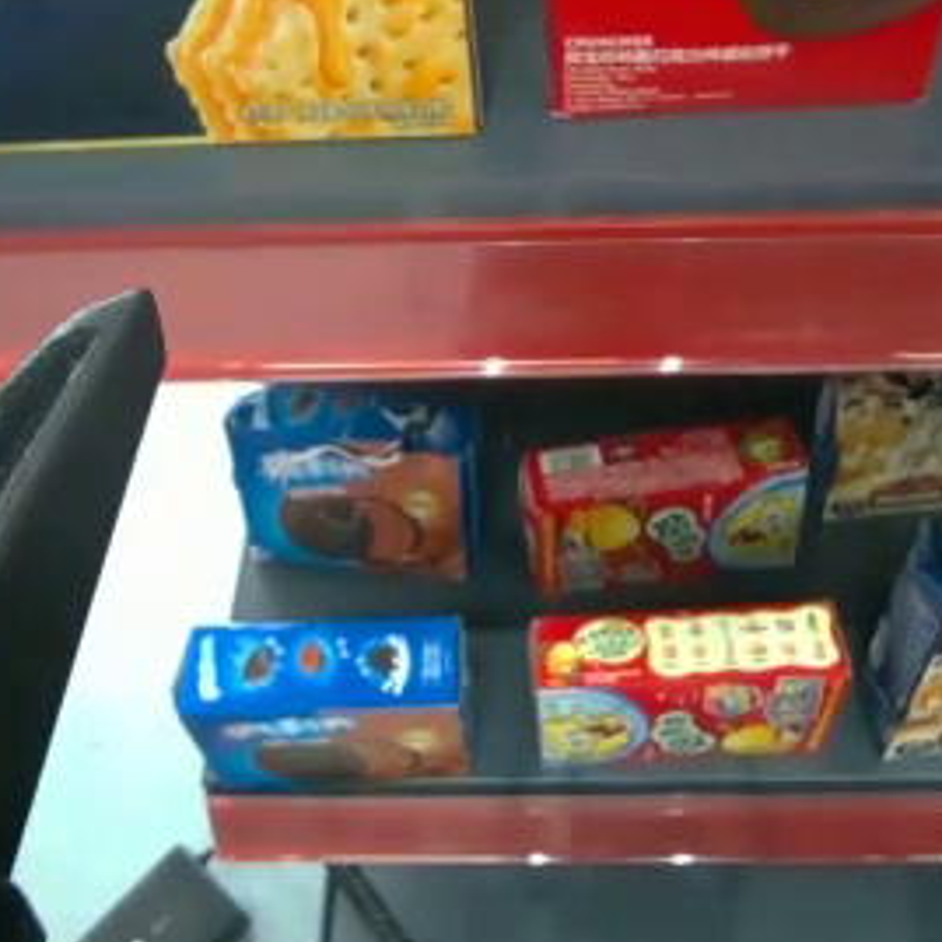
- the orange box located at (667, 684) grasp width: 7.2 cm
- distance camera to the orange box located at (667, 684): 53.1 cm
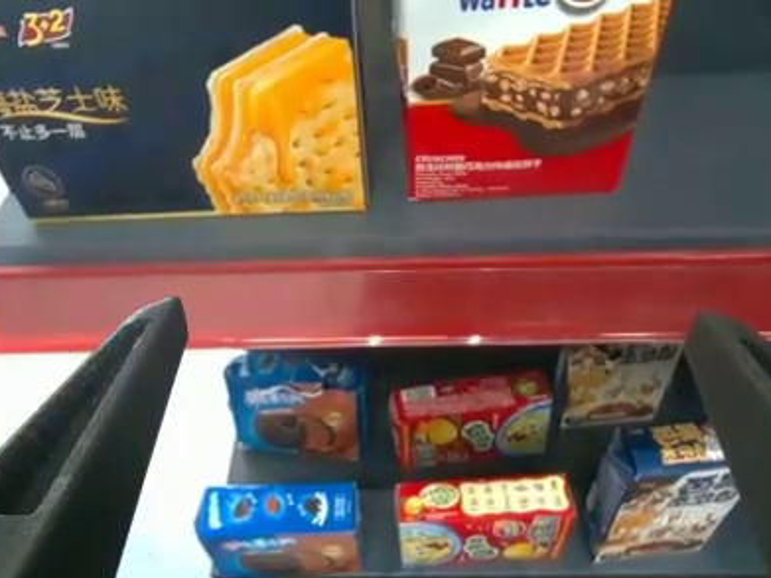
- distance camera to the red-and-white box located at (527, 70): 22.9 cm
